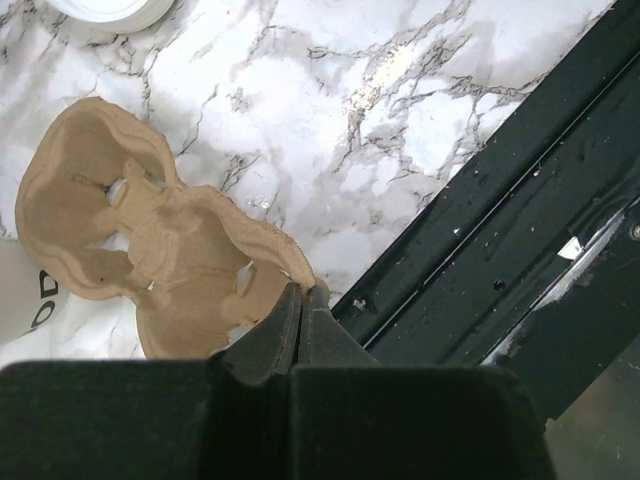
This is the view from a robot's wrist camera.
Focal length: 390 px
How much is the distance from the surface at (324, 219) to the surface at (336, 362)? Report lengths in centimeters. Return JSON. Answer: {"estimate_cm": 19.1}
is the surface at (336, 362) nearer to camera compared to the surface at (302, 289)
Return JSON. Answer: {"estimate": true}
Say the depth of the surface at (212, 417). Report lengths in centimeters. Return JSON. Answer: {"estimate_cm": 3.8}
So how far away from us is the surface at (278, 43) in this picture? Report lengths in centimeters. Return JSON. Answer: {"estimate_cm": 26.2}
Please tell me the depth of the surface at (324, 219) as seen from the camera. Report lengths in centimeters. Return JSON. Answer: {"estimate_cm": 26.4}
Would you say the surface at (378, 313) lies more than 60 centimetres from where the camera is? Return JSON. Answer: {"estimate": false}
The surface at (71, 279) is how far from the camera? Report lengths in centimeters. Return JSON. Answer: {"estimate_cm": 21.7}
